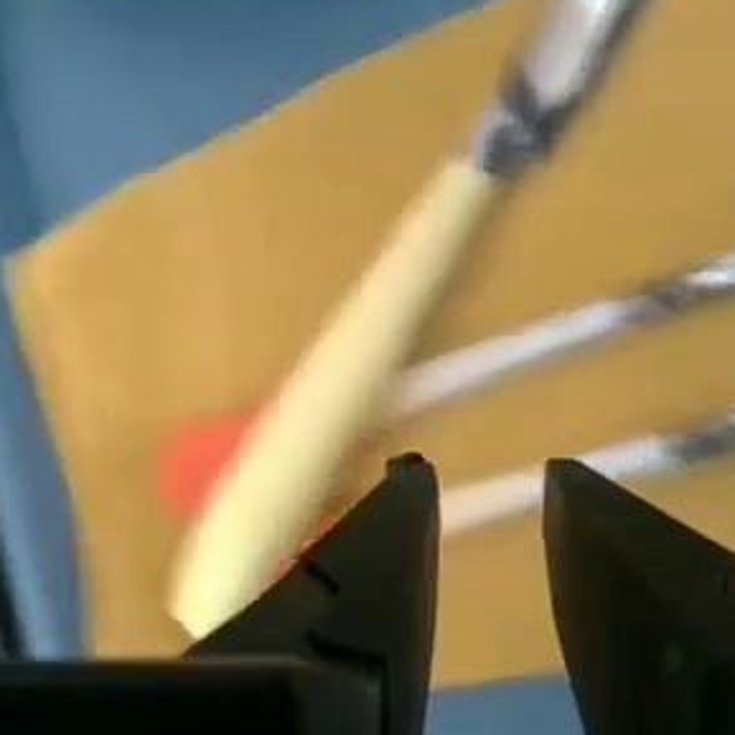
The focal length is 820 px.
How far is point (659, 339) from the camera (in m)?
0.131
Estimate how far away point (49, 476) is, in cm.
19.2
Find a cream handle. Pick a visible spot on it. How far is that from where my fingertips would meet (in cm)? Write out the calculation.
Where the fingertips would meet: pixel (485, 490), depth: about 10.9 cm
Cream handle: pixel (275, 484), depth: about 16.3 cm
Ahead = object depth - fingertip depth = 16.3 - 10.9 = 5.4 cm
Right of the fingertips: about -3.6 cm
Down from the fingertips: about 0.8 cm
Straight-line distance = sqrt(ahead^2 + right^2 + down^2) = sqrt(5.4^2 + (-3.6)^2 + 0.8^2) = 6.5 cm
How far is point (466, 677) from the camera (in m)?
0.151
